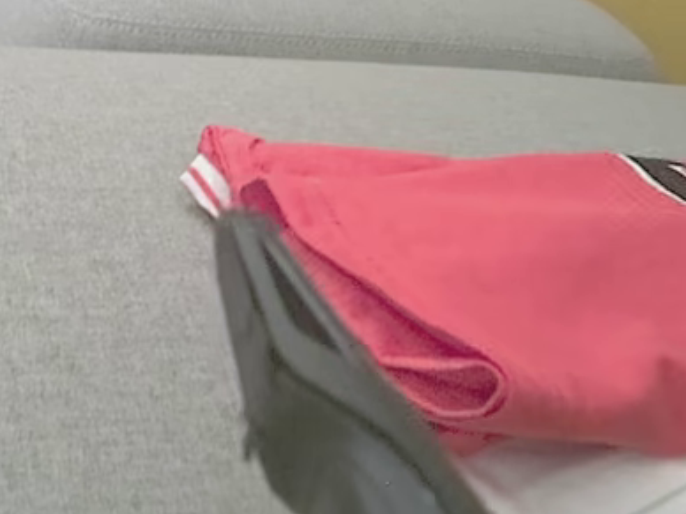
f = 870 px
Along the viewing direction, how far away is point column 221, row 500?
That's 0.214 meters.
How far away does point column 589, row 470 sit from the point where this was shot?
Somewhere near 0.235 meters.
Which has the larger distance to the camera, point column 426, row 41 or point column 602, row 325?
That would be point column 426, row 41.
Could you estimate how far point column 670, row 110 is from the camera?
Around 0.553 meters.
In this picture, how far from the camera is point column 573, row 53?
Somewhere near 0.781 meters.
